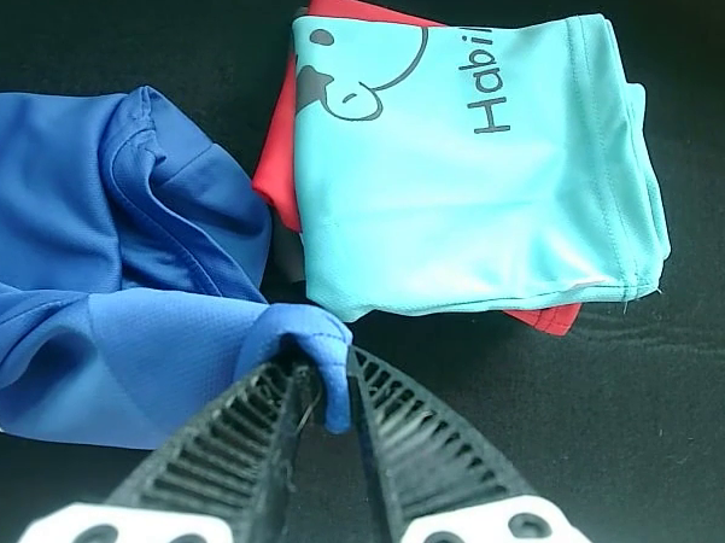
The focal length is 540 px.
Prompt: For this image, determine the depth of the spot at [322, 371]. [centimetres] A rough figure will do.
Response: 13

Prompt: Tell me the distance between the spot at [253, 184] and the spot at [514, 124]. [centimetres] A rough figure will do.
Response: 13

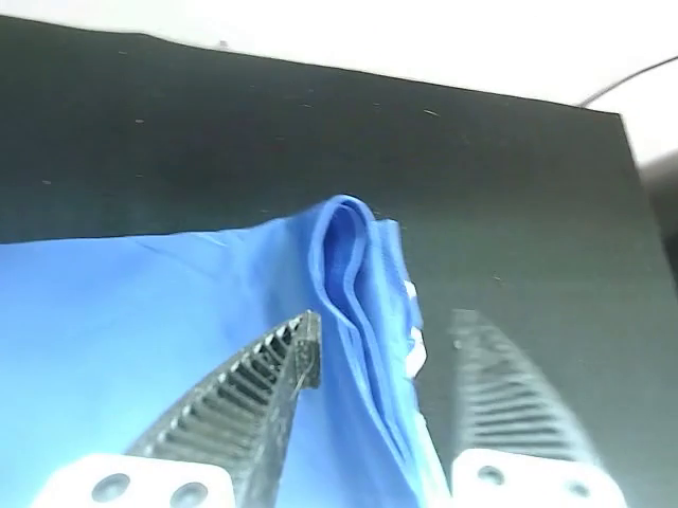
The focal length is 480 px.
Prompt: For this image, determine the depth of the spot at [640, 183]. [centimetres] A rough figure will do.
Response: 41

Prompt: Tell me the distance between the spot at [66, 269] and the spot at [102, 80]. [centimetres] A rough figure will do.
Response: 12

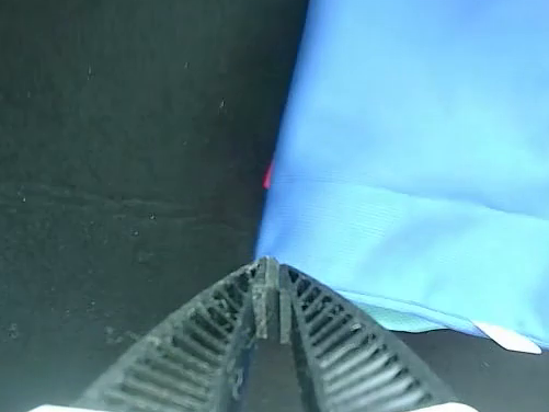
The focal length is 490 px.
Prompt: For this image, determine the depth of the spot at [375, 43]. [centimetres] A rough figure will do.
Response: 20

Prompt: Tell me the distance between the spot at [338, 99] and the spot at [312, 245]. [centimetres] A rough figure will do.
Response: 6

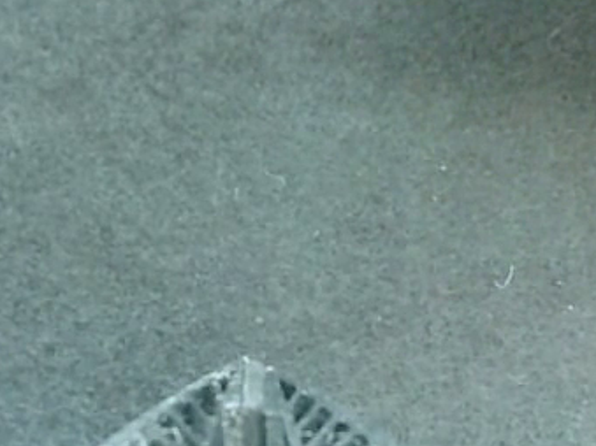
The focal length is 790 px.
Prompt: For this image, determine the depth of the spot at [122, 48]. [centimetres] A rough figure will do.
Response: 17

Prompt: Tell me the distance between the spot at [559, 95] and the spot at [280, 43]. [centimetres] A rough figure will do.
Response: 6

